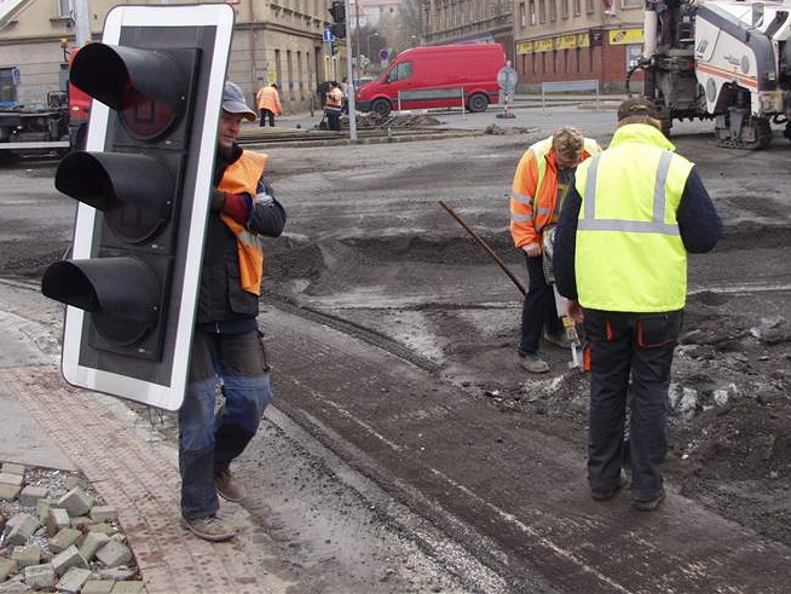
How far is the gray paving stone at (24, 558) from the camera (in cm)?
370.9
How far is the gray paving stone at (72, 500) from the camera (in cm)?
412.5
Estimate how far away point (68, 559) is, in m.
3.680
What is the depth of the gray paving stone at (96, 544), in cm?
382.6
